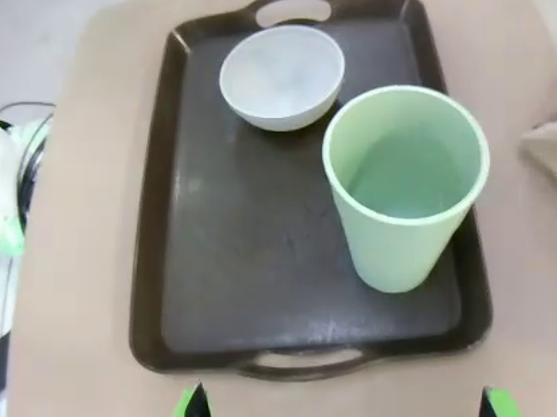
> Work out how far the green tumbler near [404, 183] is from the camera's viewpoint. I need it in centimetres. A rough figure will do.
Around 35 cm.
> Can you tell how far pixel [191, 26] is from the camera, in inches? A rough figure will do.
Around 21 in.
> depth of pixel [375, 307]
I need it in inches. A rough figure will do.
Around 15 in.
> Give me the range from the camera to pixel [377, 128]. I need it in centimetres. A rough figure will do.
Around 29 cm.
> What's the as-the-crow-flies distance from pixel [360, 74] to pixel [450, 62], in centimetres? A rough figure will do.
Around 9 cm.
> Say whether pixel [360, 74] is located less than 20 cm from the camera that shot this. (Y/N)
N.
